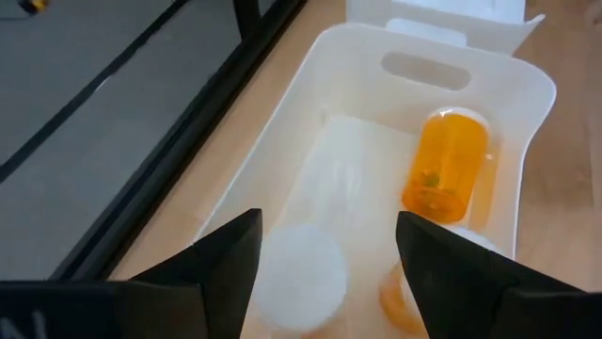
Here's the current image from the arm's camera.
(1) tcp to the bottle at pixel x=454, y=137 along the approach axis, how far
(in millimetres) No need to be exact. Leave out the unit.
Solution: 94
(2) What lateral offset do the fingertips have to make up to be aligned with the bottle at pixel x=454, y=137 (millimetres)? No need to be exact. Leave out the unit. Use signs: + is left.
Solution: -86
(3) Measure how far the bottle at pixel x=454, y=137 sits above or below the gripper's centerline in the wrist view. (in millimetres) No need to be exact. Leave out the unit. Positive means up.
Solution: +10
